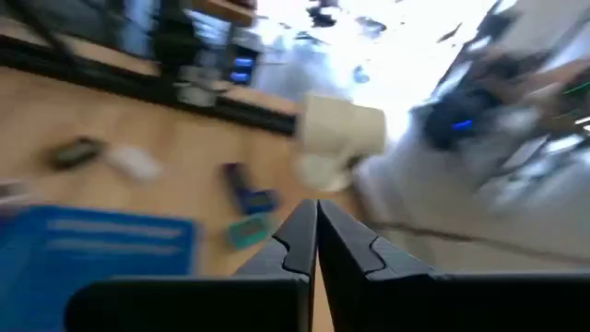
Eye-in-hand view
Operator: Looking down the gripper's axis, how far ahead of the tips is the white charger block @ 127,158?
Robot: The fingertips would come level with the white charger block @ 127,158 after a forward move of 30.6 cm.
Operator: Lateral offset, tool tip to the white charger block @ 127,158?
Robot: The TCP must translate sideways to align with the white charger block @ 127,158, by 24.8 cm to the left.
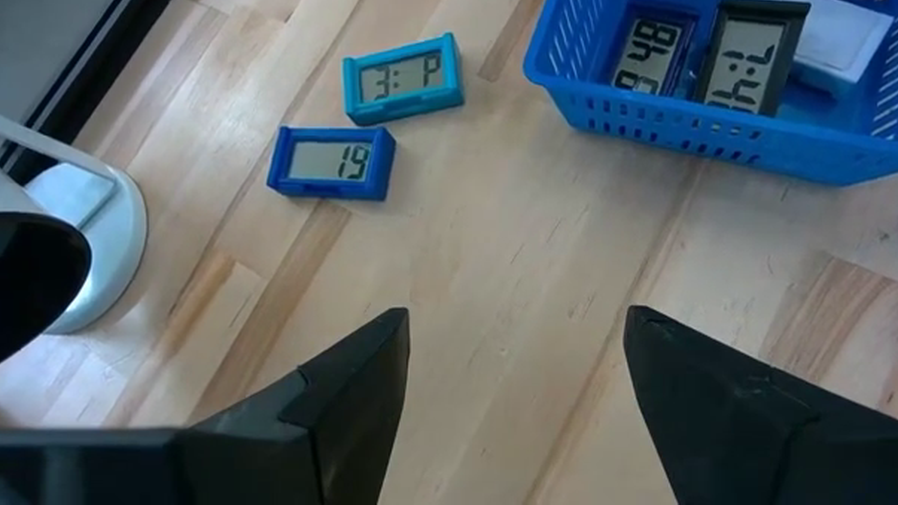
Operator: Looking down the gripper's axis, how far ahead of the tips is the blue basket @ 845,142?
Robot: The fingertips would come level with the blue basket after a forward move of 6.4 cm.
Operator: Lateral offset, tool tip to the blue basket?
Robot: The TCP must translate sideways to align with the blue basket, by 11.2 cm to the right.
